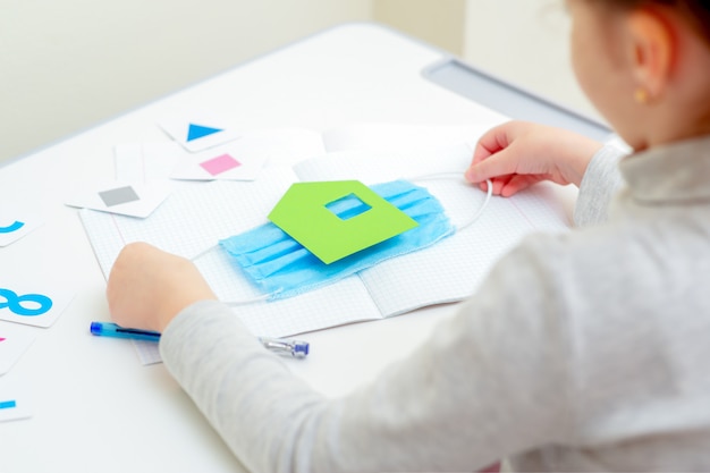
How far is the paper cut-out shape at pixel 338,218 away from the blue ballpoint pen at pixel 155,336 (meters)? Digits only. 0.165
how far the squared notebook paper at pixel 353,293 from the blue medical mask at pixel 311,271
(in meters) Digits only. 0.035
Find the distance between pixel 406,381 and the white paper card at pixel 124,197. (in meters) Digits only. 0.355
